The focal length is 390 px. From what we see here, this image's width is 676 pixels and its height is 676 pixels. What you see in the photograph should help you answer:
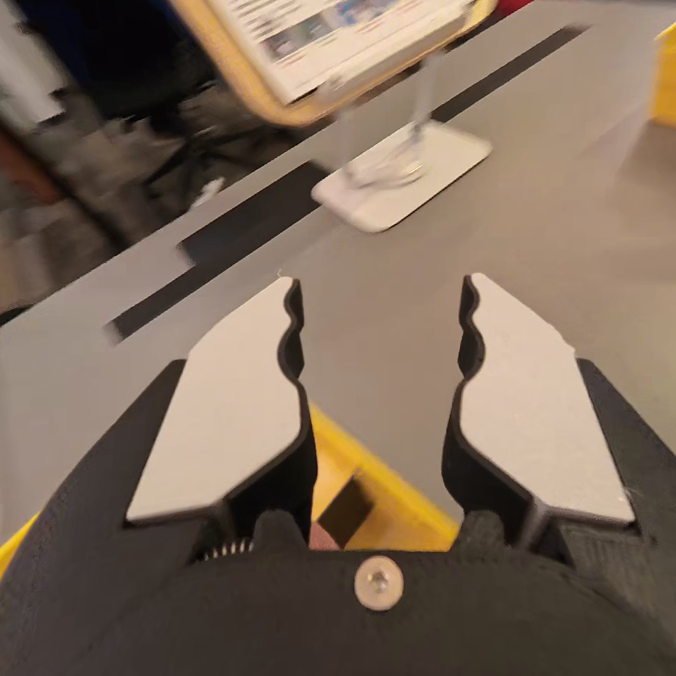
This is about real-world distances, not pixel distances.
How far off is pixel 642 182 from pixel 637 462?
50.8 centimetres

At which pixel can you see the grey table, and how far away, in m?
(546, 298), 0.371 m

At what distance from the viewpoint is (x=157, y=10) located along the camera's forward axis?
65.54 inches

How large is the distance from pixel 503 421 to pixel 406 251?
1.362 feet

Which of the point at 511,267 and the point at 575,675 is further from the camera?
the point at 511,267

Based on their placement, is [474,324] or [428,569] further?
[474,324]

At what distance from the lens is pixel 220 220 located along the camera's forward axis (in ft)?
2.031

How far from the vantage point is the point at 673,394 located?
0.290 metres

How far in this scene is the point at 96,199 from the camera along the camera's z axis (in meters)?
2.347

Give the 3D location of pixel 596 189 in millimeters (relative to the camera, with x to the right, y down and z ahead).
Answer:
(313, -180, 427)

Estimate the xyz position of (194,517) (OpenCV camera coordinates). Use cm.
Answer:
(-2.1, 2.7, 6.5)

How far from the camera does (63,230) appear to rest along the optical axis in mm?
2220

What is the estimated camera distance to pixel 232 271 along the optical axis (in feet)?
1.770

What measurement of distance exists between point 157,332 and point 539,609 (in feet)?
1.743

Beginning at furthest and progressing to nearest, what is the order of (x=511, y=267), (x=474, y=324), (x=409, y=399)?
(x=511, y=267) > (x=409, y=399) > (x=474, y=324)

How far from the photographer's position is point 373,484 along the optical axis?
261mm

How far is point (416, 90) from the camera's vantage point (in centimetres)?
67.9

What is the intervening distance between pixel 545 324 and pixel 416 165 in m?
0.507
